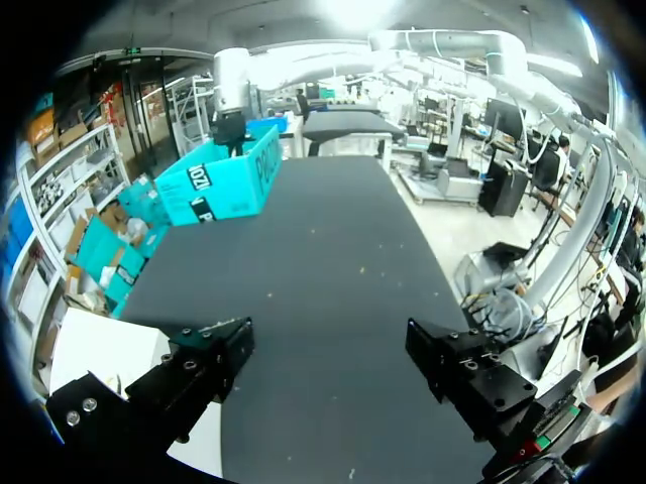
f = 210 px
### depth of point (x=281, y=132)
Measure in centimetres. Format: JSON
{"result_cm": 137.2}

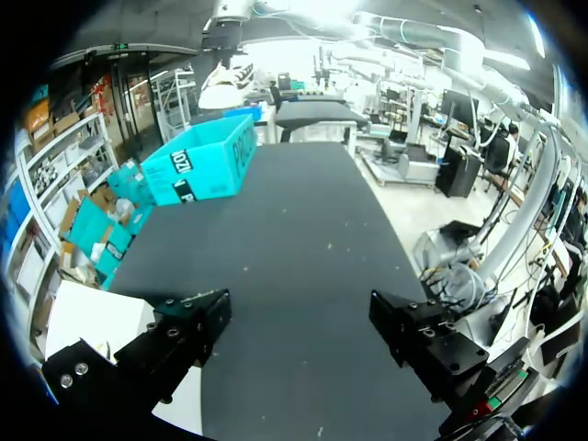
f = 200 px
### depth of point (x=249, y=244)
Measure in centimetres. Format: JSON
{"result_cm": 38.2}

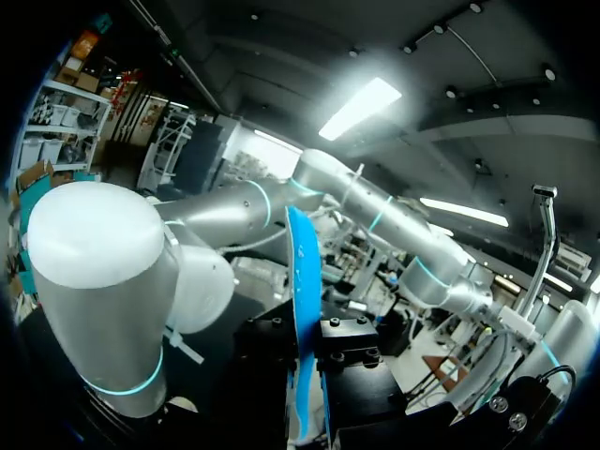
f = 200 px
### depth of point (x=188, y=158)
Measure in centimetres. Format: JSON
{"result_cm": 158.3}

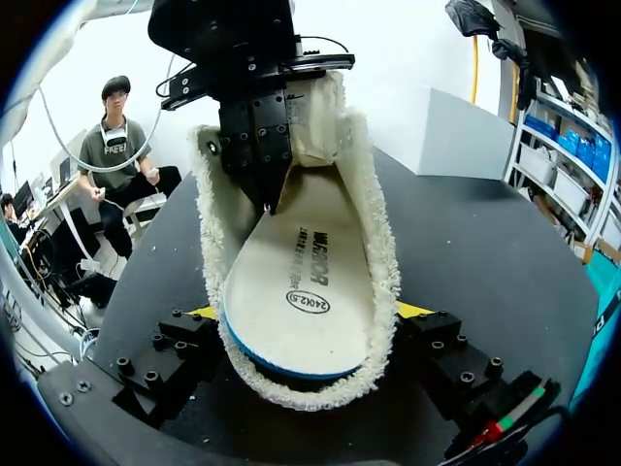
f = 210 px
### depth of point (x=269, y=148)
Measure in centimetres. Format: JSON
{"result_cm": 11.5}

